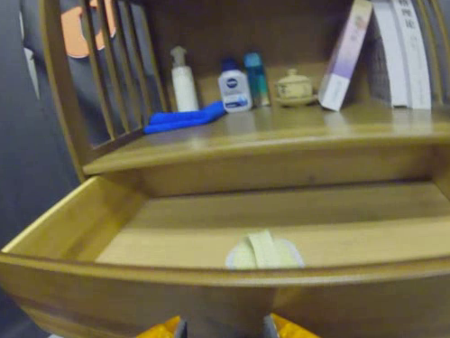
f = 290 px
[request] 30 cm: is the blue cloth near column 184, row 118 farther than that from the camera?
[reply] Yes
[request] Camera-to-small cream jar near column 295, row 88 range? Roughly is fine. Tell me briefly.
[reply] Maybe 54 cm.
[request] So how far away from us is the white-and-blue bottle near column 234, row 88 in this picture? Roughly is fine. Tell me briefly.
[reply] It's about 60 cm away.
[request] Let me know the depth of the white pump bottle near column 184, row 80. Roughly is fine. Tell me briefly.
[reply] Looks like 62 cm.
